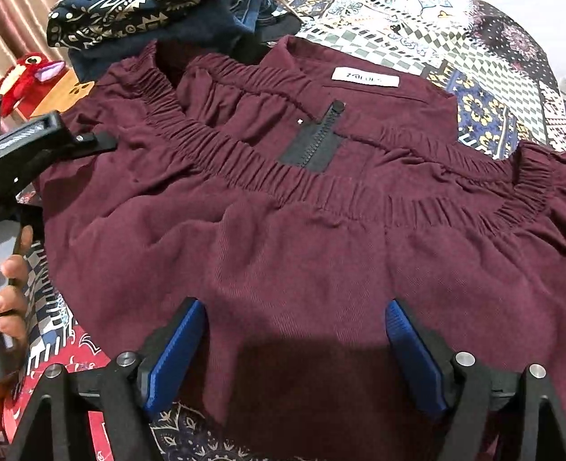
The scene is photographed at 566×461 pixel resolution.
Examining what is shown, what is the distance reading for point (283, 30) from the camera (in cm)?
30.0

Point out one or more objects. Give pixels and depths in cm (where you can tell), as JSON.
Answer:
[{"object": "red plush toy", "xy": [28, 72]}, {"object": "maroon garment", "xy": [324, 248], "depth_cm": 13.2}, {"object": "patterned bedspread", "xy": [459, 50], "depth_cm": 30.1}, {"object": "black zip", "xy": [315, 144], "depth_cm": 17.9}]

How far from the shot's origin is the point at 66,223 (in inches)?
5.45

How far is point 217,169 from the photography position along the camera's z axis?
0.522 ft

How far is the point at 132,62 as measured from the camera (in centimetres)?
20.1

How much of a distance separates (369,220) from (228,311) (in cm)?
8.6

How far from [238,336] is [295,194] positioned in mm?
81

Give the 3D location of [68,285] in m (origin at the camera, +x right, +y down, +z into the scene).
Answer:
(-0.125, 0.031, 0.124)

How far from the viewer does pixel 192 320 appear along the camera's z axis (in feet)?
0.32

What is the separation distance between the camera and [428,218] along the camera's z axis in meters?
0.14

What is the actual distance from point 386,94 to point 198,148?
161mm

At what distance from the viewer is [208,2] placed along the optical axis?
0.19m

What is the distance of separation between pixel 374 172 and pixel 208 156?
0.341 feet

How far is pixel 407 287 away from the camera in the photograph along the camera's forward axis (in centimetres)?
11.9

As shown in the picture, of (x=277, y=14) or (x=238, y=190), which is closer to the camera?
(x=238, y=190)

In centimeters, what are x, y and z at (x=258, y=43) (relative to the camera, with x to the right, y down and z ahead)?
(-2.9, -20.7, 25.7)

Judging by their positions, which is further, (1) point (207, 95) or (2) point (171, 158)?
(1) point (207, 95)

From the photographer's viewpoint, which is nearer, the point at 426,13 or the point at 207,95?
the point at 207,95
